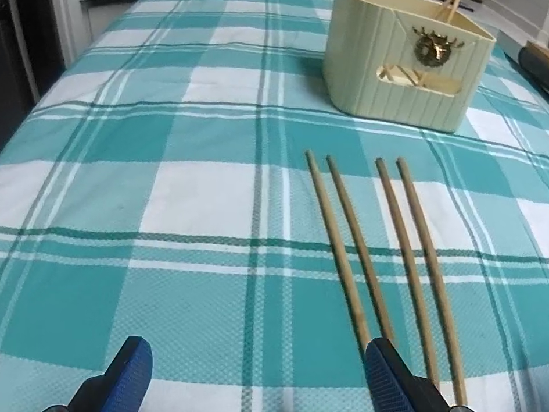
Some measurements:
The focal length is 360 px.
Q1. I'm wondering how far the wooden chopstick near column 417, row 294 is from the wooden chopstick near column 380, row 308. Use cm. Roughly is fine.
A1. 3

